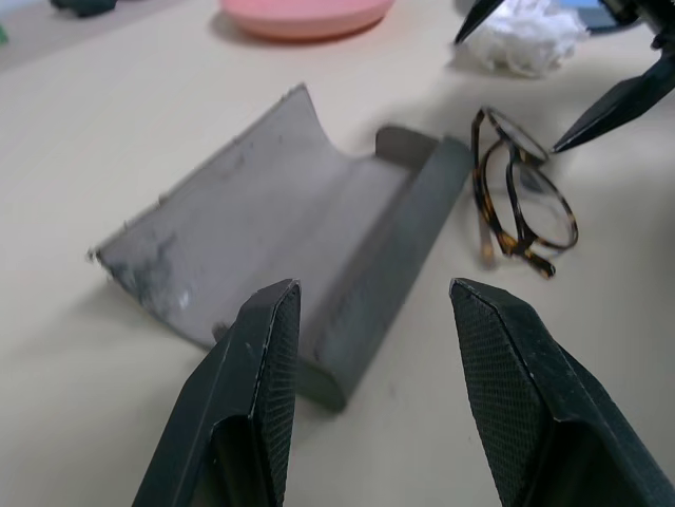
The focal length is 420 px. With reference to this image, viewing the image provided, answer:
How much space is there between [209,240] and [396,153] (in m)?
0.12

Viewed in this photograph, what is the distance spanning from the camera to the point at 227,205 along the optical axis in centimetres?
20.2

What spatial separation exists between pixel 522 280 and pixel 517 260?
0.039 feet

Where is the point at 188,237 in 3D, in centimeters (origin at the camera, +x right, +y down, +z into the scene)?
(-6.6, -0.8, 18.4)

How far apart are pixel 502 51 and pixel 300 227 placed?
0.756ft

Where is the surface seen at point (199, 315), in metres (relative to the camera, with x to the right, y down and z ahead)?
(-0.059, 0.026, 0.178)

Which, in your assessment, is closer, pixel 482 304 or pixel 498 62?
pixel 482 304

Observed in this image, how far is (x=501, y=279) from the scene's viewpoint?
0.604 ft

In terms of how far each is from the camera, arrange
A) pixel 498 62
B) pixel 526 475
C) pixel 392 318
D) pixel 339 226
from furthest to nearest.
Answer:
1. pixel 498 62
2. pixel 339 226
3. pixel 392 318
4. pixel 526 475

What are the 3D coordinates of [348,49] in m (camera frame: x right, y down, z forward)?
(0.009, -0.185, 0.371)

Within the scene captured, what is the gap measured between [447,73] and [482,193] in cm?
15.5

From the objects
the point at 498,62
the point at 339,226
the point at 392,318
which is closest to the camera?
the point at 392,318

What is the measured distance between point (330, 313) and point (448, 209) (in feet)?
0.30

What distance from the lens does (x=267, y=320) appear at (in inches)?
3.01

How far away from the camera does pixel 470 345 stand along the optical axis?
0.304 feet

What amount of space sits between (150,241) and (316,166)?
11.1cm

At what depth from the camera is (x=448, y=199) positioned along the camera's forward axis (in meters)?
0.20

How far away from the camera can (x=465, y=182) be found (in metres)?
0.21

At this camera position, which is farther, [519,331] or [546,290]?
[546,290]

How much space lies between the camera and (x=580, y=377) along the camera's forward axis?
2.54 inches

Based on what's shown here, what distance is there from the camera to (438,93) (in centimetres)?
30.3

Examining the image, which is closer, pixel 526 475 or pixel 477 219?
pixel 526 475

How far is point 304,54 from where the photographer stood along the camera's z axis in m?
0.37
